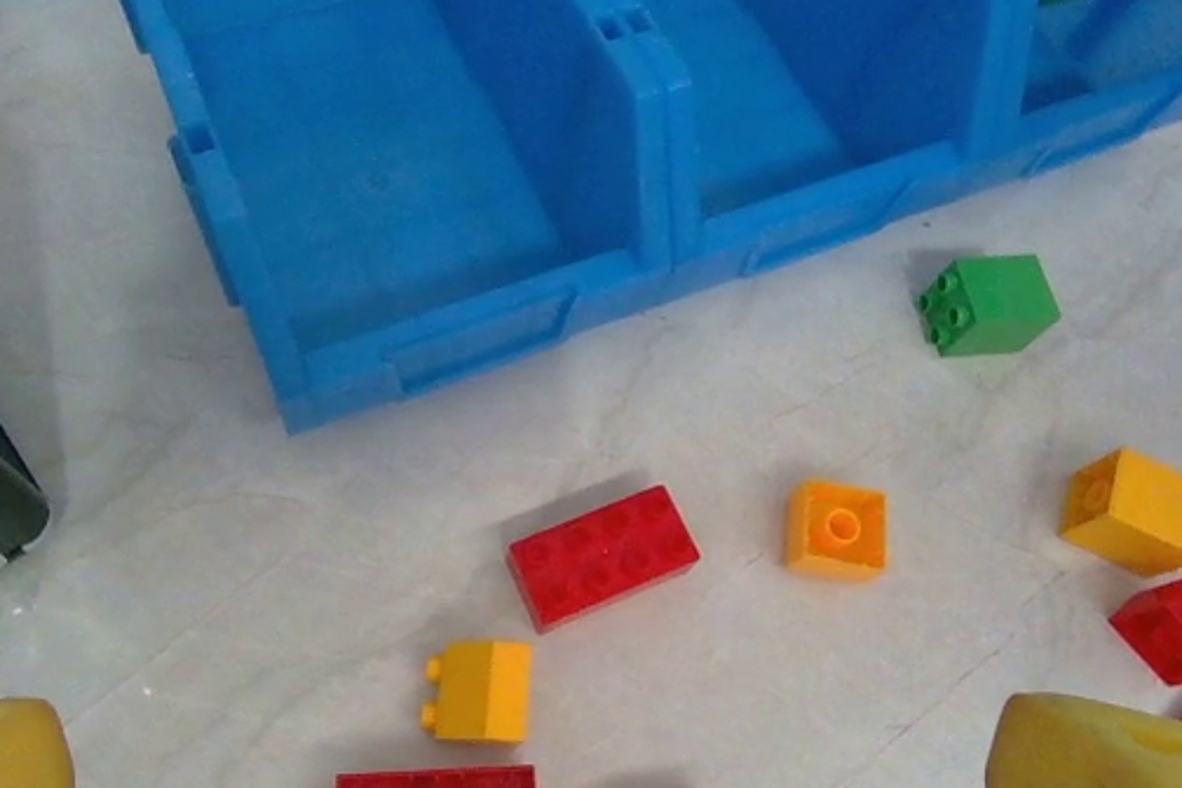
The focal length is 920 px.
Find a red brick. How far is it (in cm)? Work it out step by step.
Location: (601, 552)
Endpoints: (519, 590), (683, 521)
Apparent size = √((683 - 519)² + (590 - 521)²) = 178 px
Actual size ≈ 6.6 cm
Distance = focal length · actual size / apparent size = 920 · 6.6 / 178 = 34.1 cm
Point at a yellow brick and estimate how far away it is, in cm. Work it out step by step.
Location: (481, 690)
Endpoints: (473, 741), (478, 640)
Apparent size = √((478 - 473)² + (741 - 640)²) = 101 px
Actual size ≈ 3.2 cm
Distance = focal length · actual size / apparent size = 920 · 3.2 / 101 = 29.1 cm
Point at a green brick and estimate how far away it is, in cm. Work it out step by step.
Location: (988, 303)
Endpoints: (985, 255), (991, 356)
Apparent size = √((991 - 985)² + (356 - 255)²) = 101 px
Actual size ≈ 4.4 cm
Distance = focal length · actual size / apparent size = 920 · 4.4 / 101 = 40.1 cm
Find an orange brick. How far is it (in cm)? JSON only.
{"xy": [836, 528], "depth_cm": 35.0}
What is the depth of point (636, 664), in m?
0.34
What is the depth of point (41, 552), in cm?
33.4
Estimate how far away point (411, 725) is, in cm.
32.0
